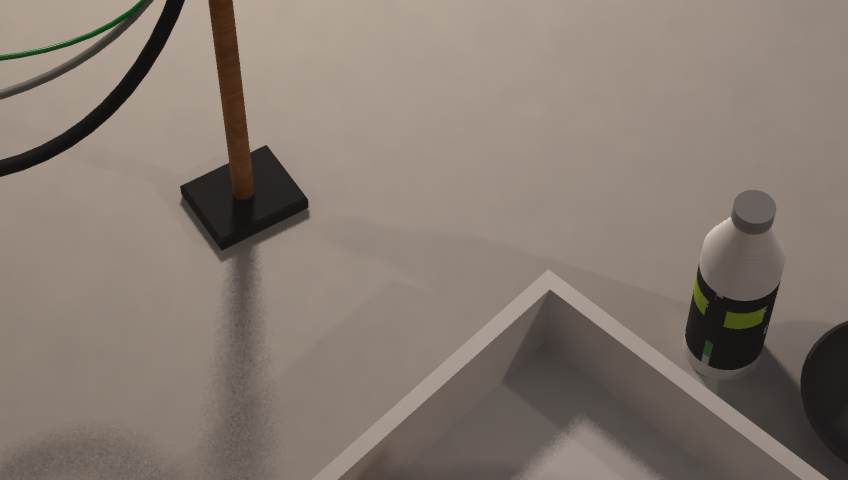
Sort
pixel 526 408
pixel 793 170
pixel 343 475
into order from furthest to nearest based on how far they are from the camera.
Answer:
pixel 793 170, pixel 526 408, pixel 343 475

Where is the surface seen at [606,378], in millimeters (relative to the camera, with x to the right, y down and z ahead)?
(139, 105, 1444)

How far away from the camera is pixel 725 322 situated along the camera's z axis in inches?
55.21

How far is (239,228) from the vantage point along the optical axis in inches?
60.28

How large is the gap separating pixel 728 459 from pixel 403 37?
0.507 metres

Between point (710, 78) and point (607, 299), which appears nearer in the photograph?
point (607, 299)

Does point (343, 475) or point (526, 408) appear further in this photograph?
point (526, 408)

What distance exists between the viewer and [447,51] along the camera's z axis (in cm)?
166.5

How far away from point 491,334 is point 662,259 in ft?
0.665

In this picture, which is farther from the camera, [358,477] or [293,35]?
[293,35]

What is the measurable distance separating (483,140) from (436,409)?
11.88 inches

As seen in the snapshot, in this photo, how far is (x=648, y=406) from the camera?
4.670ft

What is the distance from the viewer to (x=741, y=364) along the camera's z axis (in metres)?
1.448

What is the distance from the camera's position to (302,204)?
155.2 centimetres

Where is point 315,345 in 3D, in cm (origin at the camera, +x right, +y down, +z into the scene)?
(-8.5, 8.2, 148.2)

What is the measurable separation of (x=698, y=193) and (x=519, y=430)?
0.908ft

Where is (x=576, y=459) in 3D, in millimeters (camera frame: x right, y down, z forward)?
(114, 164, 1419)

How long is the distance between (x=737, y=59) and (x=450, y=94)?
0.836ft

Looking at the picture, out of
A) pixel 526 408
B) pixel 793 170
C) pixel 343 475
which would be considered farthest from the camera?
pixel 793 170

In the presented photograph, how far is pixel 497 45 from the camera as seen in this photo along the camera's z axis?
65.73 inches

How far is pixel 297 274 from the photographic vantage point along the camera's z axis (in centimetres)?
152.3

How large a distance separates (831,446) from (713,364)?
0.115m

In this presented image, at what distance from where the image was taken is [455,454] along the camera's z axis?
1.421 m
